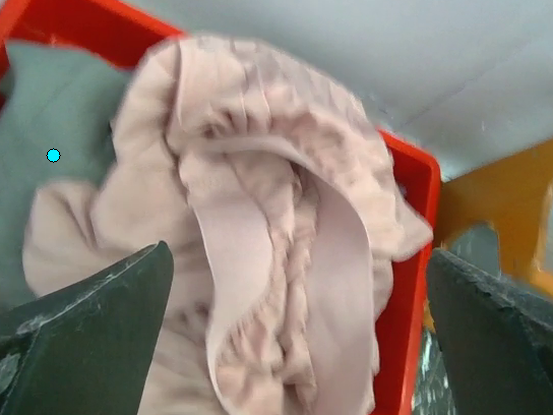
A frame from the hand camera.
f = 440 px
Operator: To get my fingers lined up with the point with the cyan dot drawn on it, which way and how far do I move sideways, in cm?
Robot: Left by 16.8cm
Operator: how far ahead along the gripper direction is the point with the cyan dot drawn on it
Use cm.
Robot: 13.2cm
